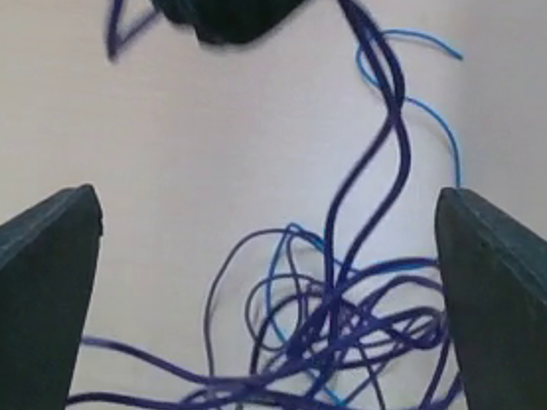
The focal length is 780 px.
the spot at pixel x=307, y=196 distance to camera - 36.0 cm
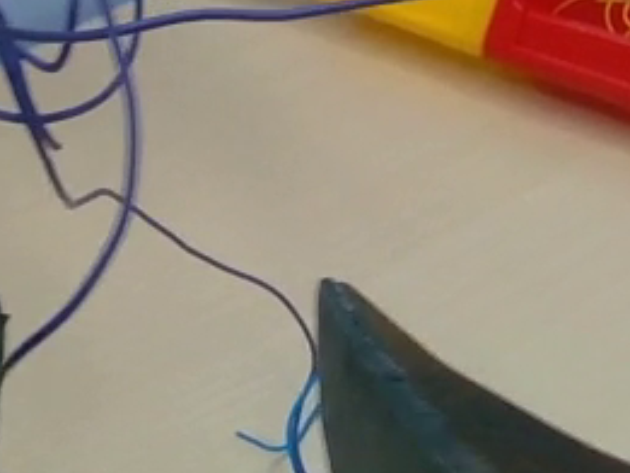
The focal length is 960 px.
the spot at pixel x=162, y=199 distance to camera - 48.9 cm
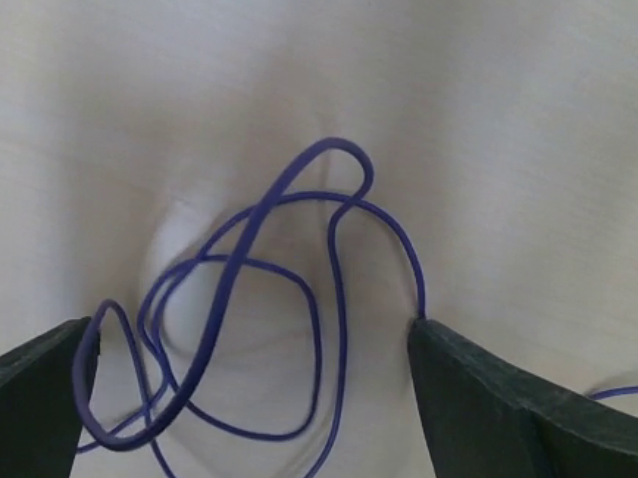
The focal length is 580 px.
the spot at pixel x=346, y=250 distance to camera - 14.5 cm
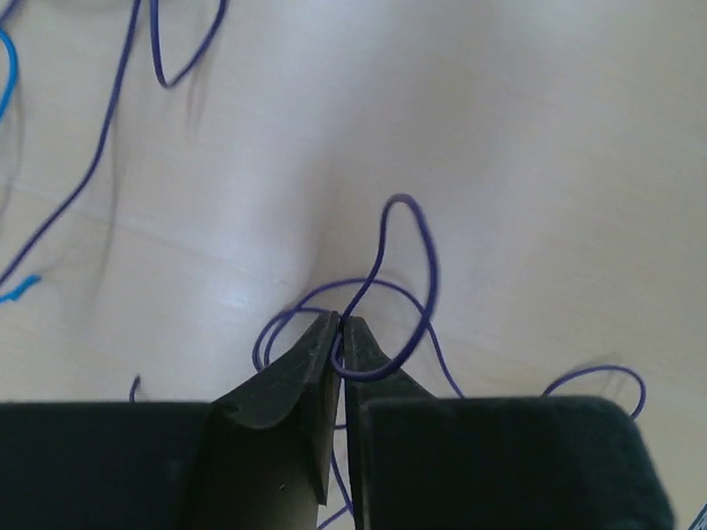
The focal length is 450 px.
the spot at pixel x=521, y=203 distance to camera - 16.8 cm
